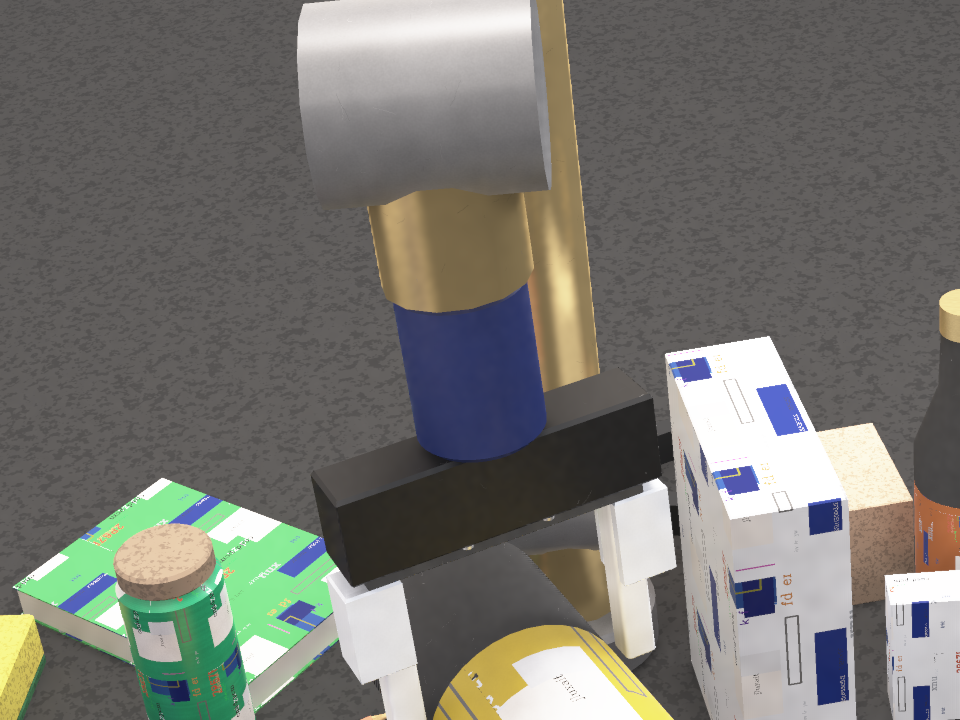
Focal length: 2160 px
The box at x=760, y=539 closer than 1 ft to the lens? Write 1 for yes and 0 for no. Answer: 0
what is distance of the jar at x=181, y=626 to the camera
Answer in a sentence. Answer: The jar at x=181, y=626 sits about 3.9 ft away.
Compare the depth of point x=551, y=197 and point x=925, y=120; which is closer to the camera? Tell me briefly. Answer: Looks like point x=551, y=197.
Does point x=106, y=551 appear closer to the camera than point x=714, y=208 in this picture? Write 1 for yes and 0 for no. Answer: 1
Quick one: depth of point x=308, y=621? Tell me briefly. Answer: Estimated at 4.4 ft.
